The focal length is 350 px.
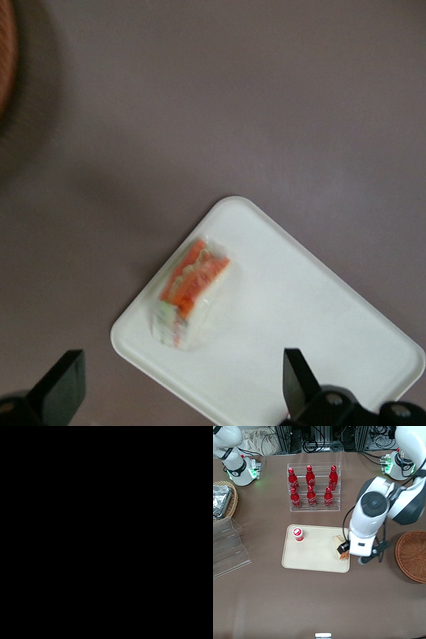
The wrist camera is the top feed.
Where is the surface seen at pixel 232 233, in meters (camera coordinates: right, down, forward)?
(0.025, 0.026, 0.436)

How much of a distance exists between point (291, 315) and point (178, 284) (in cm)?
17.8

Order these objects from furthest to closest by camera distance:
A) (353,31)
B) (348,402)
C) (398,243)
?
1. (398,243)
2. (353,31)
3. (348,402)

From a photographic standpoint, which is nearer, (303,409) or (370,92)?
(303,409)

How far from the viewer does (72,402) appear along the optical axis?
0.133 meters

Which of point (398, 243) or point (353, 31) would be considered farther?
point (398, 243)

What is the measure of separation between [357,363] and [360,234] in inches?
7.17

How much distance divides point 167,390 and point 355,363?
0.262 meters

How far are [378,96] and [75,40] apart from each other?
0.367 metres

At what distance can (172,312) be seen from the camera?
1.185ft

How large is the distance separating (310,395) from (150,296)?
1.177ft

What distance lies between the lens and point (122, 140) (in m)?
0.424

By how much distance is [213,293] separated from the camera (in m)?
0.448

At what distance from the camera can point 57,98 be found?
0.416 meters

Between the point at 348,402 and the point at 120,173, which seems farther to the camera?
the point at 120,173

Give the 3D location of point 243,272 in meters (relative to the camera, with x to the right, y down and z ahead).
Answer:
(0.040, 0.077, 0.444)

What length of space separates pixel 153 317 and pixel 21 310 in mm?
169

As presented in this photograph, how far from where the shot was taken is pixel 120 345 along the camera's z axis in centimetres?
45.4

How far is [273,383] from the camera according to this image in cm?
46.8

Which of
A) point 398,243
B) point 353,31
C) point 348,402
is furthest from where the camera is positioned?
point 398,243

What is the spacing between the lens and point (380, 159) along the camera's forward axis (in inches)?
16.78

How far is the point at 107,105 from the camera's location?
41.8 centimetres

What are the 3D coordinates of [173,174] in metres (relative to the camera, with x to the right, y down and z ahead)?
(-0.048, -0.048, 0.430)
